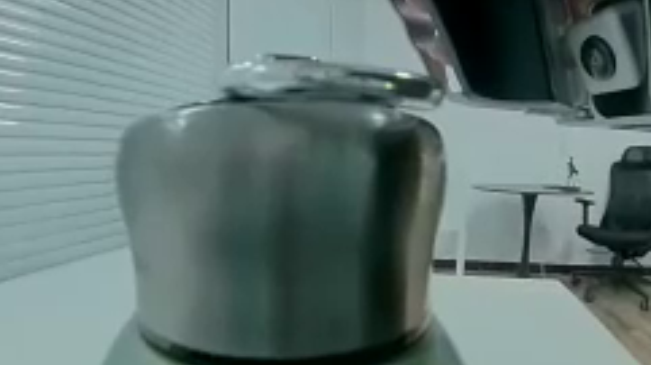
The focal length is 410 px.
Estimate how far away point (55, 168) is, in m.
0.54
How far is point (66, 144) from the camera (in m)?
0.55
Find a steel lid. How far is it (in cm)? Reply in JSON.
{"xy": [284, 225], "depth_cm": 8.4}
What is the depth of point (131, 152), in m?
0.09
